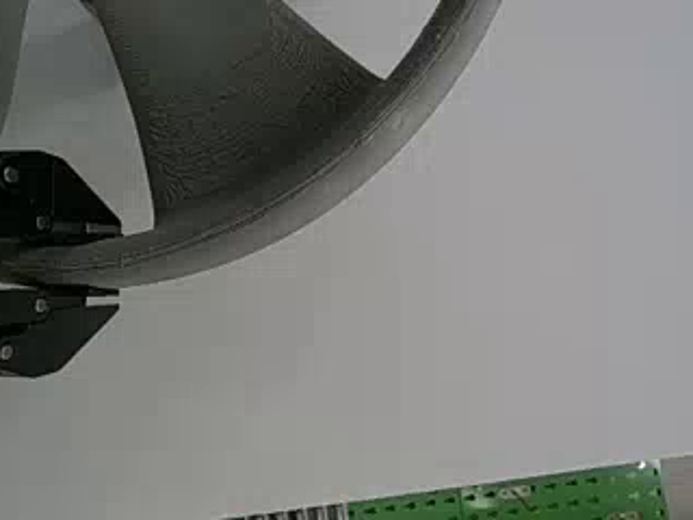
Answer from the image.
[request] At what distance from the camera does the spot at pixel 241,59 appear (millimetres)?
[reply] 141 millimetres
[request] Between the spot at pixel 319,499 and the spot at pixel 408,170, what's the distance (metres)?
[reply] 0.195 metres
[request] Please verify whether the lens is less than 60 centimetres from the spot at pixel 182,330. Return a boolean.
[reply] true
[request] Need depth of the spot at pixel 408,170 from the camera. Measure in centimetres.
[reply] 27.2 centimetres
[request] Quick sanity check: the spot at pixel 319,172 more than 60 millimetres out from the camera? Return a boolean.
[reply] true
